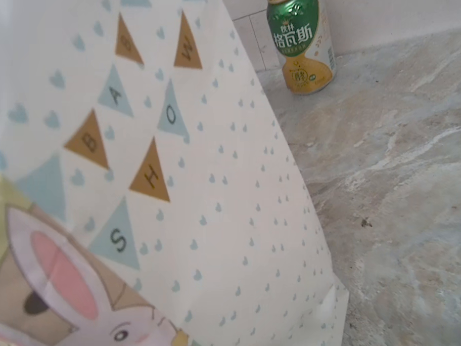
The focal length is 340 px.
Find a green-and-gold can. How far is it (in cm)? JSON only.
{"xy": [295, 4], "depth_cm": 37.8}
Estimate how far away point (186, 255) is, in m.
0.115
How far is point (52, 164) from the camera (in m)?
0.074
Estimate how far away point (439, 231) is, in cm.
26.6
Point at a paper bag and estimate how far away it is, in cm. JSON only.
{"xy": [83, 82], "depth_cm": 8.4}
